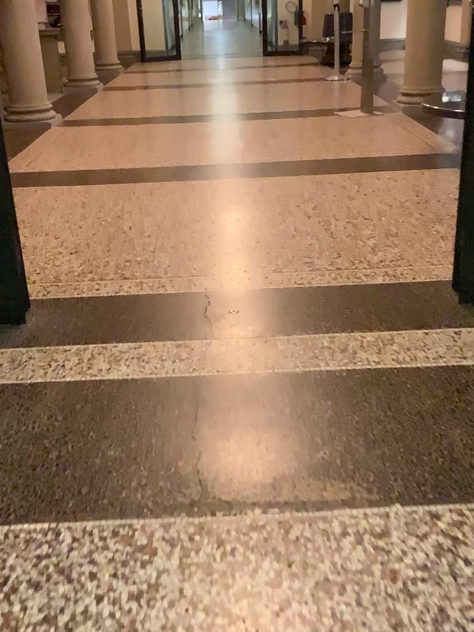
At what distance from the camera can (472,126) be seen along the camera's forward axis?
2.86 metres

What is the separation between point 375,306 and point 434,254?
74 centimetres

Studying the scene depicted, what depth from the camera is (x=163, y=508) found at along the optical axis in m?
1.95

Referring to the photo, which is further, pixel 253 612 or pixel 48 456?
pixel 48 456

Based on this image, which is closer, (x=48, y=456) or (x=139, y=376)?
(x=48, y=456)

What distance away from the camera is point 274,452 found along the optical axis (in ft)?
7.05

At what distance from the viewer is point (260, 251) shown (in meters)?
3.78

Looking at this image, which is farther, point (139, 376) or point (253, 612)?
point (139, 376)

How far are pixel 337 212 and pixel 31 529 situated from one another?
2929 mm

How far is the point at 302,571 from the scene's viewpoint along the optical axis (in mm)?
1731

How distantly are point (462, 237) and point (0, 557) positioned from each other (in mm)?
2134

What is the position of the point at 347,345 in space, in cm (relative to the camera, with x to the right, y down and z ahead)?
(41, 11, 278)

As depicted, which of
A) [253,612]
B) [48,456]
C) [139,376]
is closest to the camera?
[253,612]

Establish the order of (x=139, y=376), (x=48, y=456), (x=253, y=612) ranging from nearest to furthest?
(x=253, y=612), (x=48, y=456), (x=139, y=376)

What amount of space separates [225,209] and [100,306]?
4.99ft

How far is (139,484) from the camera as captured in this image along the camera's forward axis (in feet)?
6.70

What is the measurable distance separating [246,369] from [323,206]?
6.83ft

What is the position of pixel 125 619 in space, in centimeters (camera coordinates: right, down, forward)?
(-24, 65, 162)

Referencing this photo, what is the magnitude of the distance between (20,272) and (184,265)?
797mm

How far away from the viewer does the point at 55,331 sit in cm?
297

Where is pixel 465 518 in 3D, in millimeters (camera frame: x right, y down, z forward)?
(563, 499, 1859)

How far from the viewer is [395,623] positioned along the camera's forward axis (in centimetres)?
159

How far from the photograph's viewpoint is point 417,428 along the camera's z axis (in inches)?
88.2
